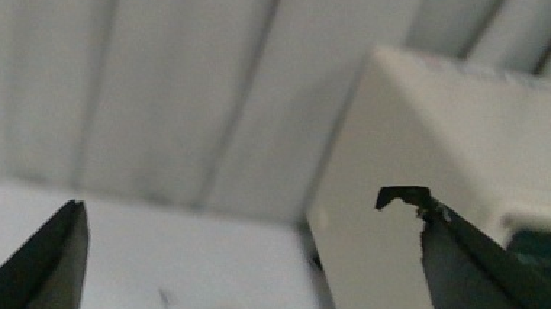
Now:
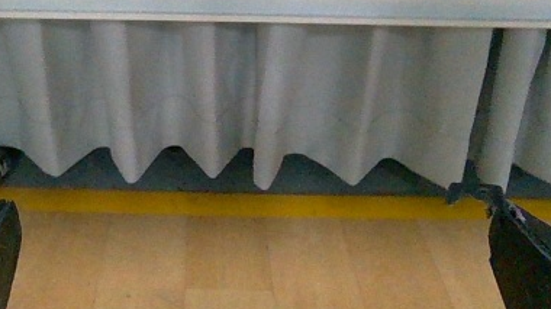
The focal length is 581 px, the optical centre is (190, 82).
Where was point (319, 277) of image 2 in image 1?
out of view
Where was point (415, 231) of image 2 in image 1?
hidden
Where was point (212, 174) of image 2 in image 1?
hidden
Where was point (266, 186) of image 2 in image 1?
hidden
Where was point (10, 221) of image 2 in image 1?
on the gripper
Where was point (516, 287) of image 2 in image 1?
on the gripper
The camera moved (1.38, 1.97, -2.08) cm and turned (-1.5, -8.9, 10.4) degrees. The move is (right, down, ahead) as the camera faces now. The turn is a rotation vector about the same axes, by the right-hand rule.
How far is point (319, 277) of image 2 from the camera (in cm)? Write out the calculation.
Match in image 1: out of view, so can't triangulate
Depth ≈ 79.7 cm
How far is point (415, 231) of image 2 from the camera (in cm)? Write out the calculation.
Match in image 1: hidden, so can't triangulate
Depth ≈ 86.4 cm
